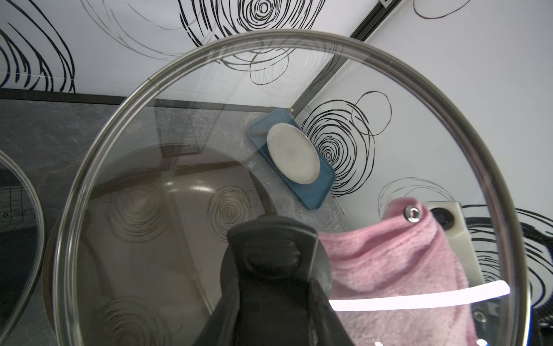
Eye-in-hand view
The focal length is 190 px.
Which is further into the scene, the point at [448, 38] or the point at [347, 170]?
The point at [347, 170].
depth of the point at [428, 298]
Round it.
Approx. 0.12 meters.
how far away is the point at [412, 87] from the camera in this shot
Round it.
Approx. 0.14 meters.
What's the depth to the point at [300, 66]? Round it.
Approx. 0.59 meters.
How far does the point at [373, 33] sit from the point at [347, 170]? Round it.
Approx. 0.38 meters.
